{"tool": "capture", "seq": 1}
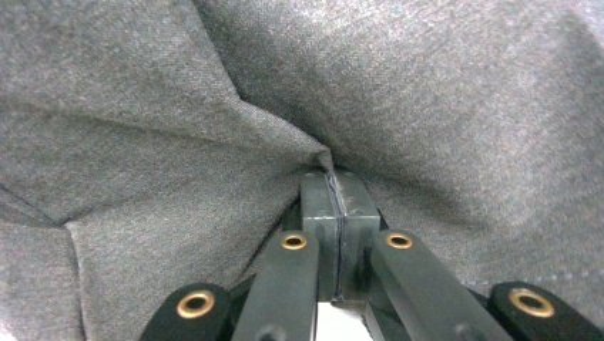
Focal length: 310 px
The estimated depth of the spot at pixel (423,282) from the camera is 2.4 inches.
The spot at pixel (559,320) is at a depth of 2.1 inches.
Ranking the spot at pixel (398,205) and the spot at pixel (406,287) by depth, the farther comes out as the spot at pixel (398,205).
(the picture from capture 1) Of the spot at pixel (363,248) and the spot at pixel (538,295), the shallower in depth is the spot at pixel (538,295).
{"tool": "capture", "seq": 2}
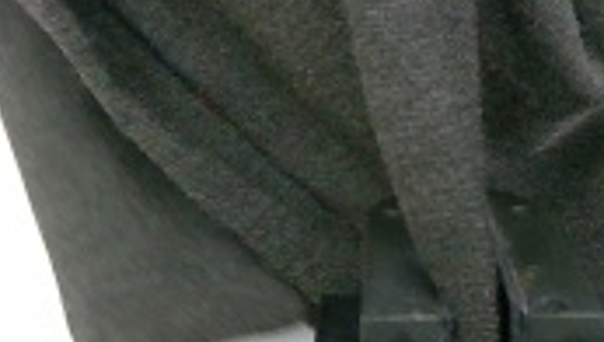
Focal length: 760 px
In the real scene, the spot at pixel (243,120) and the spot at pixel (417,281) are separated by 2.1 inches, point to point.
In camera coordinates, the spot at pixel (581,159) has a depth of 5.3 inches.
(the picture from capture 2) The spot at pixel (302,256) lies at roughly 5.1 inches from the camera.
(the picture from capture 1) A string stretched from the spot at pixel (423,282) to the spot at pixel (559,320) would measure 0.9 inches.
